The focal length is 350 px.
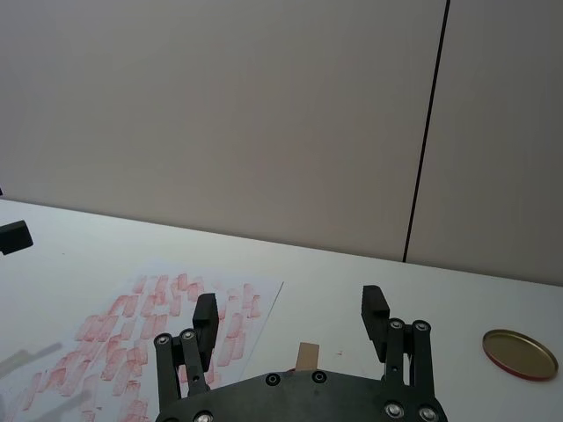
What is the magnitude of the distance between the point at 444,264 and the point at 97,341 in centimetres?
46.7

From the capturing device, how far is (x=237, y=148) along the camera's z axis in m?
0.538

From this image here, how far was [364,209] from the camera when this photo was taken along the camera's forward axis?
51.5 centimetres

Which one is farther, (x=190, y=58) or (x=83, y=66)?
(x=83, y=66)

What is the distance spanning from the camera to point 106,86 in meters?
0.558

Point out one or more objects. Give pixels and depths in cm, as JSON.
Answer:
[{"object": "gold lid", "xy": [519, 354], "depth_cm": 36.7}, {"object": "stamp", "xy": [307, 356], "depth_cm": 30.5}]

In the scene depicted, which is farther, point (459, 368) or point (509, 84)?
point (509, 84)

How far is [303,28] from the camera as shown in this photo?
0.448 metres

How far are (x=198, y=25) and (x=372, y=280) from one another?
435 mm

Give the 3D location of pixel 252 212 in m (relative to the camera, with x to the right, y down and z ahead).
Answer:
(-0.045, 0.002, 0.573)

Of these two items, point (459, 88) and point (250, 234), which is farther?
point (250, 234)

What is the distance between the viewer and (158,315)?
41.1 centimetres

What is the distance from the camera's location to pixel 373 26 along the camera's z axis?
0.424 meters

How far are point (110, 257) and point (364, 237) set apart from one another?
15.23 inches

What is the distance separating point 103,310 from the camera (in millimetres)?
415

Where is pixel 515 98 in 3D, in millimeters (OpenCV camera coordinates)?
(280, -133, 407)

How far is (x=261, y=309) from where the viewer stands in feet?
1.399

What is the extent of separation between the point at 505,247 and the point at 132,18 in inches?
24.72
